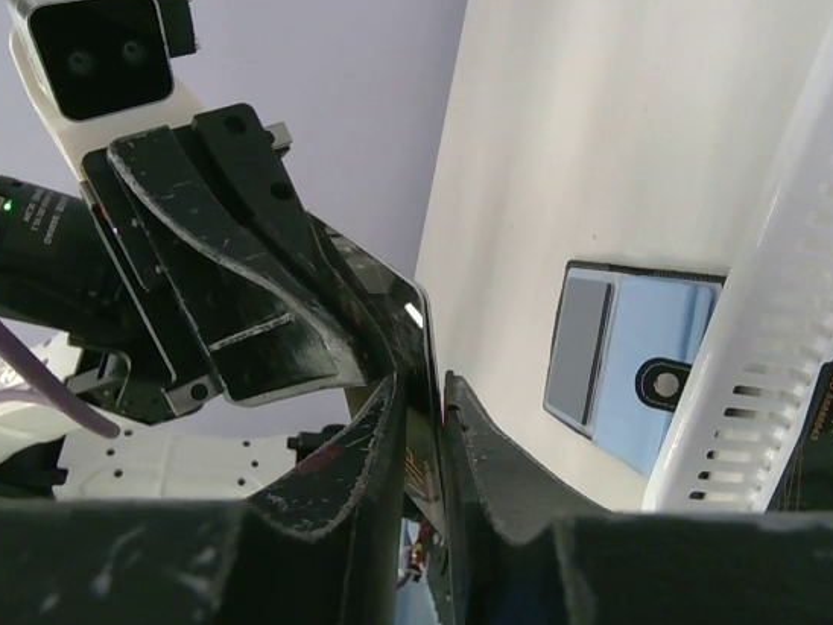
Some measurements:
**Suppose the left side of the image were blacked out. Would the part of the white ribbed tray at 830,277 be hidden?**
No

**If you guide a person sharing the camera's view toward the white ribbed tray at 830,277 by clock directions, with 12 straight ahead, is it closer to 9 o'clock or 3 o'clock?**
3 o'clock

